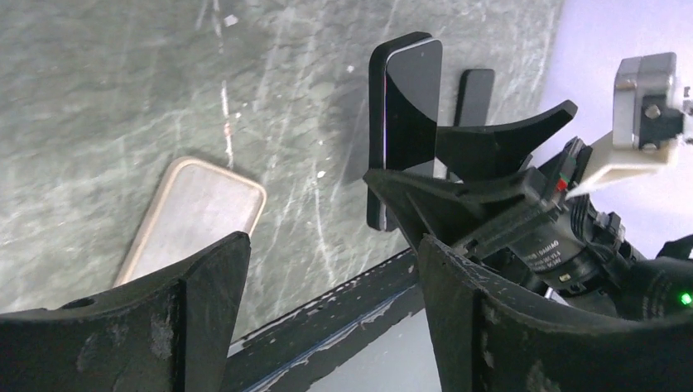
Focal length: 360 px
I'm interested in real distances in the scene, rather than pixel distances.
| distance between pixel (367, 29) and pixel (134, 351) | 30.2 cm |
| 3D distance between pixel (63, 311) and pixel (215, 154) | 18.8 cm |
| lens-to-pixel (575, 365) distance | 5.1 cm |
